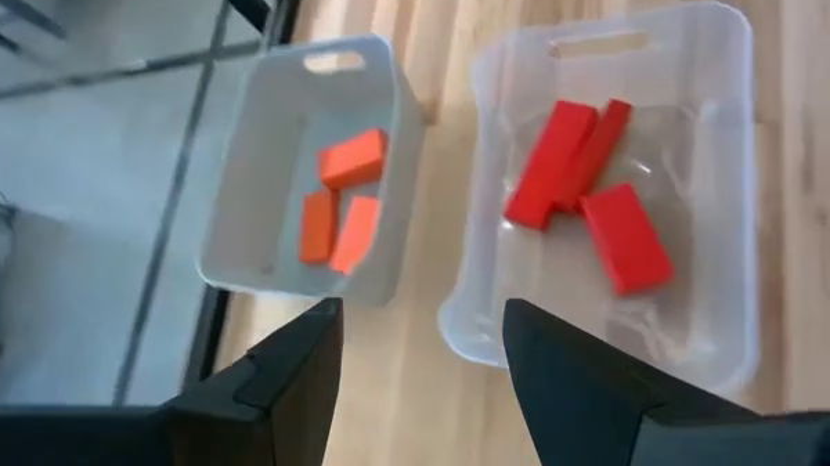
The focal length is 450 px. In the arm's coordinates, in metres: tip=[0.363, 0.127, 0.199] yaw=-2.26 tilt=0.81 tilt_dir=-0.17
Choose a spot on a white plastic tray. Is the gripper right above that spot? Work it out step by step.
White plastic tray: at (255, 198)
Going straight down, the gripper lands at: (559, 367)
Error right in the image ≈ -0.224 m
Error up in the image ≈ 0.142 m
Image right, in the arm's axes = (cos(yaw), sin(yaw)) = (cos(-2.26), sin(-2.26)) = (-0.636, -0.772)
Image up, in the arm's axes = (-sin(yaw), cos(yaw)) = (0.772, -0.636)
Move = error right * image right + error up * image up = -0.224 * (-0.636, -0.772) + 0.142 * (0.772, -0.636) = (0.252, 0.083) m
New position = tip + move = (0.363, 0.127) + (0.252, 0.083) = (0.615, 0.210) m
Distance to move = sqrt(0.252^2 + 0.083^2) = 0.265 m
Lined up (within 0.02 m)? 0.265 >= 0.02, so no
